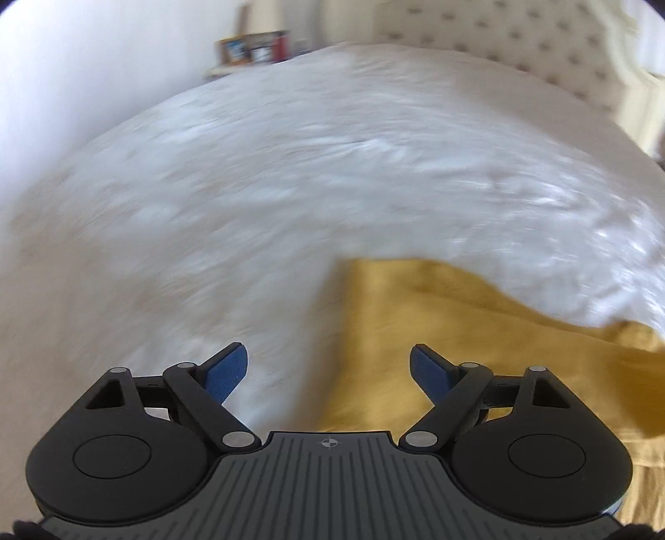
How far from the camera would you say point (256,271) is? 27.5 cm
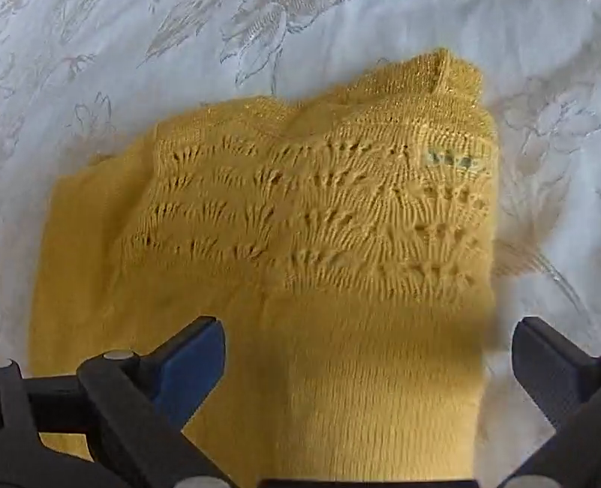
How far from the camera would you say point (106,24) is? 37.1 cm
